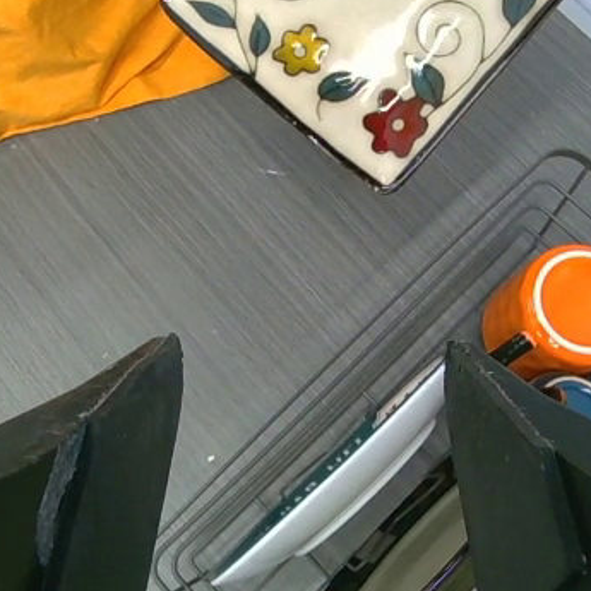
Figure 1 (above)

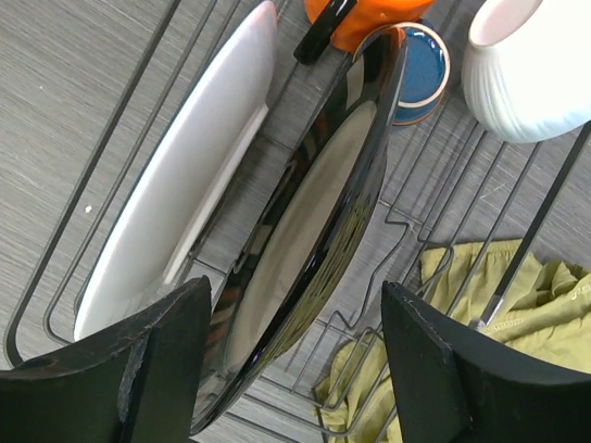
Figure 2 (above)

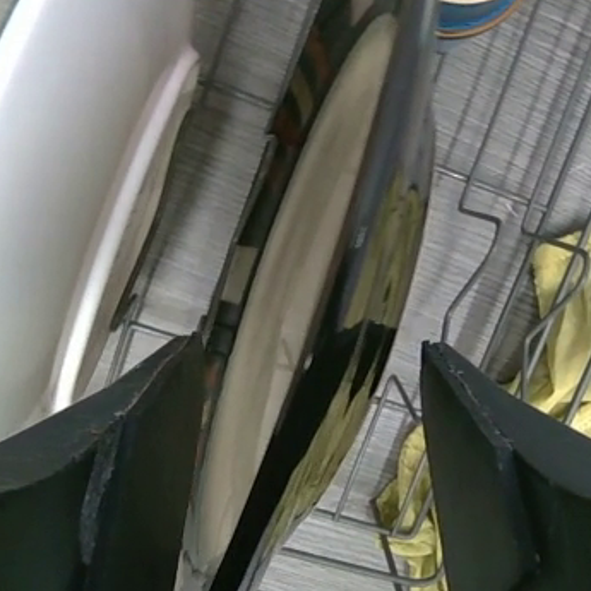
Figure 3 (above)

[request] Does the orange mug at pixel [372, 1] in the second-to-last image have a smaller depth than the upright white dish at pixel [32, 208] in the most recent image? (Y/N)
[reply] N
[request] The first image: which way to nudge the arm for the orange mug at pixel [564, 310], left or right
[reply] Right
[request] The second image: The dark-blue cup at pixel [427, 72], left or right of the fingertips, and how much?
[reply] Right by 7.6cm
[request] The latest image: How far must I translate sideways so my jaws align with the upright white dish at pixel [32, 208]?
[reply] Left by 4.9cm
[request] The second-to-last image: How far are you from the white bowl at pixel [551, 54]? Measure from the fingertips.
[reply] 22.3cm
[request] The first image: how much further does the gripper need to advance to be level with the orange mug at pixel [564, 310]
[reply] 17.9cm
